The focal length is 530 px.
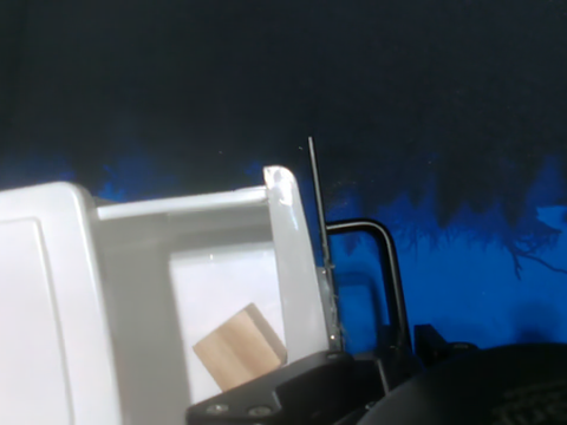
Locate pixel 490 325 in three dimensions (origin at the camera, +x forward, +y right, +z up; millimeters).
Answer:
(361, 143, -78)

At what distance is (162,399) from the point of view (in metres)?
0.255

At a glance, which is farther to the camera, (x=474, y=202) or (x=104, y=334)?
(x=474, y=202)

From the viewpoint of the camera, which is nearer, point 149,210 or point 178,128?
point 149,210

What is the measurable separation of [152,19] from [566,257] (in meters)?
0.340

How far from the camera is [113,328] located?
0.603ft

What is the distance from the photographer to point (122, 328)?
0.190 meters

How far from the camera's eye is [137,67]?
0.397m

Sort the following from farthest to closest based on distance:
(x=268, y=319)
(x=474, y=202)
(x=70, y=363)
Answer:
(x=474, y=202) → (x=268, y=319) → (x=70, y=363)

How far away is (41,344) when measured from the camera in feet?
0.594

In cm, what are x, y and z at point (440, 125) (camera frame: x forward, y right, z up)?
(37.4, 11.1, 6.2)

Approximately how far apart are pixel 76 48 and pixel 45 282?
0.272 metres

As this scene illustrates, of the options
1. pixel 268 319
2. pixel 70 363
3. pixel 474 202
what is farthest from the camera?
pixel 474 202

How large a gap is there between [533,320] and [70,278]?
303mm

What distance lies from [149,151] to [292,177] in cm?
22.7

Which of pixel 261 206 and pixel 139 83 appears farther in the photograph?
pixel 139 83

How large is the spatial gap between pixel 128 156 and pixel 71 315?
0.749 feet

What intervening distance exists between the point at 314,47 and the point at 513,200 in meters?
0.178

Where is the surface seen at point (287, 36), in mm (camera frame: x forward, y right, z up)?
(389, 3, 128)

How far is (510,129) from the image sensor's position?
0.369 metres

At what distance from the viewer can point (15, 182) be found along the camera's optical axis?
39.9 centimetres

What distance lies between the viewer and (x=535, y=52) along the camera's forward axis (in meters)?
0.372

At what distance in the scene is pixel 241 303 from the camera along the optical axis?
0.273m
